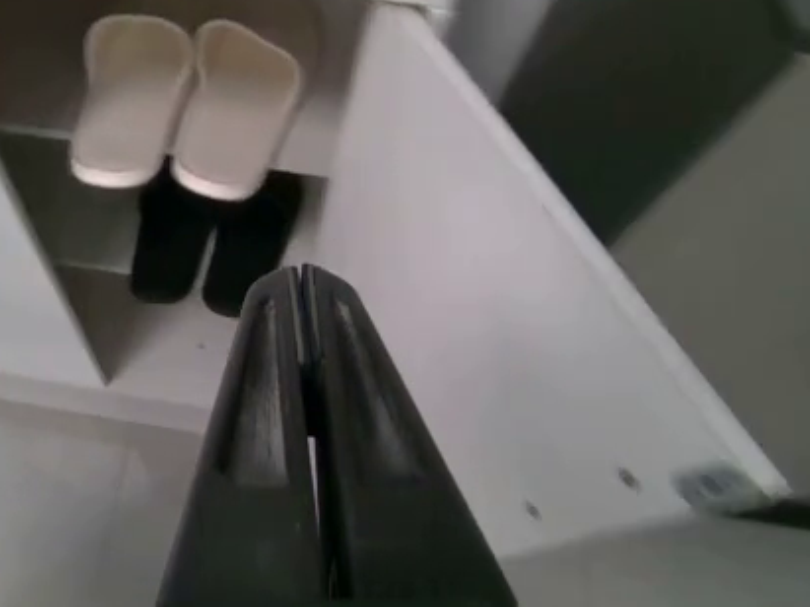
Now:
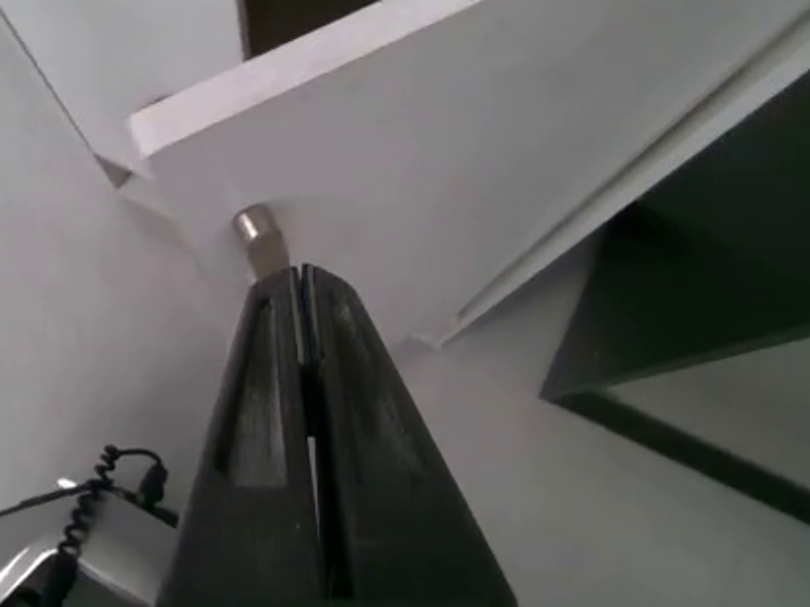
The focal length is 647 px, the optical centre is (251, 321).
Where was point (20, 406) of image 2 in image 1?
out of view
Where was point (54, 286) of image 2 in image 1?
out of view
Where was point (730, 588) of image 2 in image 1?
[588, 591]
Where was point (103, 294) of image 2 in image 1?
out of view
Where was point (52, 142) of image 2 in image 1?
out of view
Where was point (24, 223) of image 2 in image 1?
out of view
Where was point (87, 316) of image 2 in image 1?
out of view
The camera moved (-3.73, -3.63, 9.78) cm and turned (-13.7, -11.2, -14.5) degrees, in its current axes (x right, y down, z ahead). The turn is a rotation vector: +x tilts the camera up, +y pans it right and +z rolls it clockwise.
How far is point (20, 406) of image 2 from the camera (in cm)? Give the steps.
Match in image 1: out of view, so can't triangulate
Depth by eye ~ 104.8 cm
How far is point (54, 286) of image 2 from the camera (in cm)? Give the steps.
Match in image 1: out of view, so can't triangulate
Depth by eye ~ 107.2 cm
